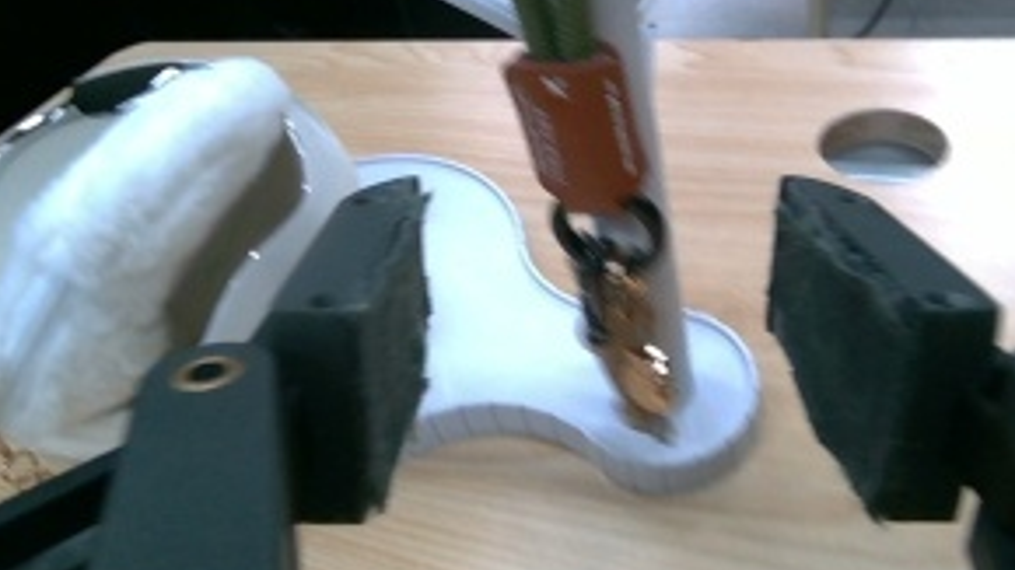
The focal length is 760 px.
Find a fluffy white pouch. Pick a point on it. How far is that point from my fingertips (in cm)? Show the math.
Where the fingertips would meet: at (597, 253), depth ≈ 11.2 cm
Fluffy white pouch: at (29, 372), depth ≈ 17.1 cm
Forward = object depth - fingertip depth = 17.1 - 11.2 = 5.9 cm
Right of the fingertips ≈ -12.3 cm
Down from the fingertips ≈ 3.1 cm
Total distance = sqrt(forward^2 + right^2 + down^2) = sqrt(5.9^2 + (-12.3)^2 + 3.1^2) = 14.0 cm
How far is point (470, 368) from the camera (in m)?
0.254
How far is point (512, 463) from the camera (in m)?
0.239
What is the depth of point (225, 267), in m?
0.196
